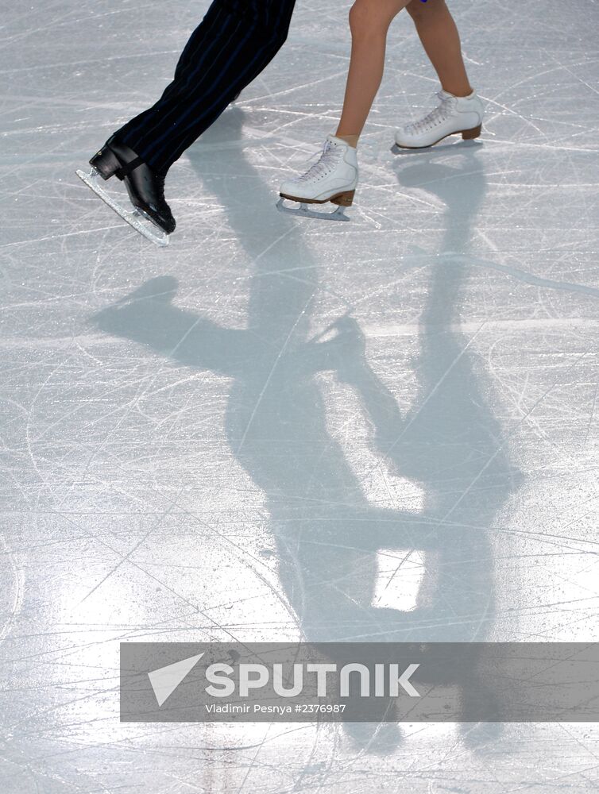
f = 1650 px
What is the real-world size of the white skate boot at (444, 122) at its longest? Approximately 0.26 m
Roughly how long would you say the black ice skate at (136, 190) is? Approximately 0.28 m
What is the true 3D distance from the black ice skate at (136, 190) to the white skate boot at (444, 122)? Approximately 0.95 m
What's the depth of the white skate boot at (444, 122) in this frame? Approximately 4.50 m
